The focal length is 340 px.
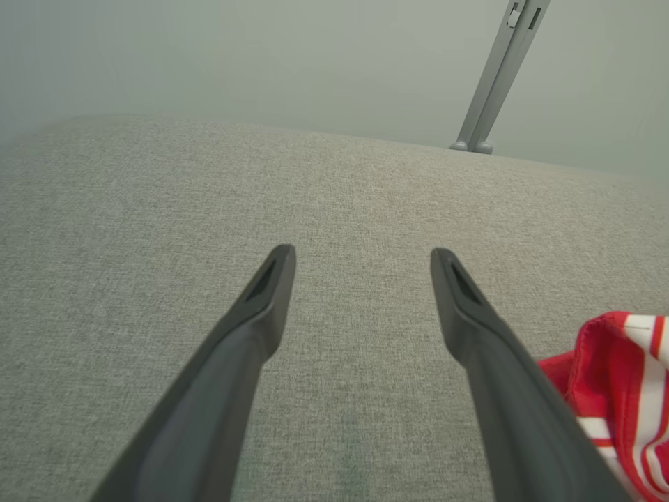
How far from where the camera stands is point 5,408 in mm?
154

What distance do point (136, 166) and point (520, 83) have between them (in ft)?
2.168

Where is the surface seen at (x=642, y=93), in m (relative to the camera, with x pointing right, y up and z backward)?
(0.607, 0.311, -0.617)

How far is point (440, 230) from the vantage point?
26.9 cm

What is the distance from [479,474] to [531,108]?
70.7 cm

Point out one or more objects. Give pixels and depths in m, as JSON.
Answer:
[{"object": "pale wall", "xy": [186, 56], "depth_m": 0.553}, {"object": "grey metal post", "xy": [499, 77], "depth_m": 0.603}]

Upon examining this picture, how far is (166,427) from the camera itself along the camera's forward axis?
6.0 centimetres

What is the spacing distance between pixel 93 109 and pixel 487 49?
2.294 feet

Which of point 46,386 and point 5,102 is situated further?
point 5,102

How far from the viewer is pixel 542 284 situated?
24.0cm

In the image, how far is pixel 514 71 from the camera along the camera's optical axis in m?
0.593

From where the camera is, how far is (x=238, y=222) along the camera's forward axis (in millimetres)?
249

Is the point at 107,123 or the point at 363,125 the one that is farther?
the point at 363,125

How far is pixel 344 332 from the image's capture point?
197mm

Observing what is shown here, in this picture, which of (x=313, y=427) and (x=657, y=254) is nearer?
(x=313, y=427)

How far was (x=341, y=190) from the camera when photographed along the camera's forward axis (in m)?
0.292

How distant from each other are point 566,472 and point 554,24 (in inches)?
28.75

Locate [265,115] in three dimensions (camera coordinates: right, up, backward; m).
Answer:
(-0.127, 0.251, -0.636)
